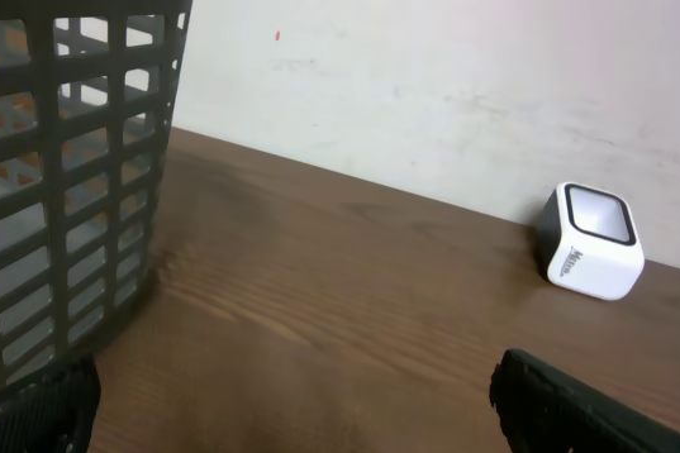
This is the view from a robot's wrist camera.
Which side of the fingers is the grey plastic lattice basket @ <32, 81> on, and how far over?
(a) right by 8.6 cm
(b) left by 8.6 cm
b

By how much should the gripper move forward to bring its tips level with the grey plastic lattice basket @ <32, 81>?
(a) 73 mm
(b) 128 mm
a

